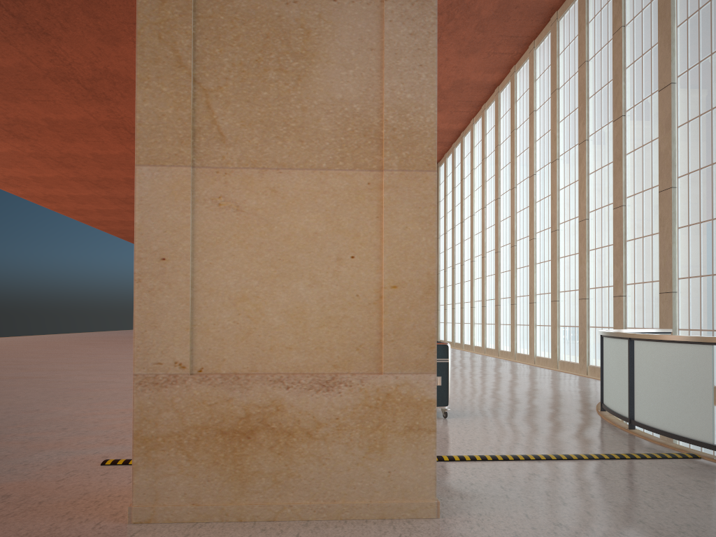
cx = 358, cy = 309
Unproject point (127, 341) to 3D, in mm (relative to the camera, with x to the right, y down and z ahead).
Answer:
(-19997, 2821, 53703)

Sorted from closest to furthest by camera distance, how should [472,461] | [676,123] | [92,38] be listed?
1. [472,461]
2. [676,123]
3. [92,38]

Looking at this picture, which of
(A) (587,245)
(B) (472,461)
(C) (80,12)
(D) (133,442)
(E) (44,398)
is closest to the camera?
(D) (133,442)

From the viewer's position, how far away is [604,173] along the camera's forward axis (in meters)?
25.8

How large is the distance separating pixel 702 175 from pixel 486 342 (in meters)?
25.2

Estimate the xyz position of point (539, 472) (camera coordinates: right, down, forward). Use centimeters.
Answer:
(239, 215, 814)

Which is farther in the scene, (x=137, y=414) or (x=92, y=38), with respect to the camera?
(x=92, y=38)

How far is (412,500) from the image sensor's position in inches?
246

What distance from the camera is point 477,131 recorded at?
46435mm

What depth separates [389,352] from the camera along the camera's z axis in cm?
627

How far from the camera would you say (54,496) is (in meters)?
6.97

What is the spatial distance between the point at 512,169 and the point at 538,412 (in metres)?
26.9

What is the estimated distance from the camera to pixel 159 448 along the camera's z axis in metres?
6.10

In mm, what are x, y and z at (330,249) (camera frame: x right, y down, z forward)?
(-280, -599, 6274)

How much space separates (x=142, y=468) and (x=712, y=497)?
6230mm

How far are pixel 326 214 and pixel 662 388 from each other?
6934 millimetres

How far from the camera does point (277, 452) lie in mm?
6173

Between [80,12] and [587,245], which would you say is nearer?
[587,245]

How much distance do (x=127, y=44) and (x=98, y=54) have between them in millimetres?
2606

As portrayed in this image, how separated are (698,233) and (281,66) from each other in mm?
17438

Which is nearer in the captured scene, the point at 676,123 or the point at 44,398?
the point at 44,398

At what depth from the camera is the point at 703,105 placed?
19196mm

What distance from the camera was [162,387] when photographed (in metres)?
6.11
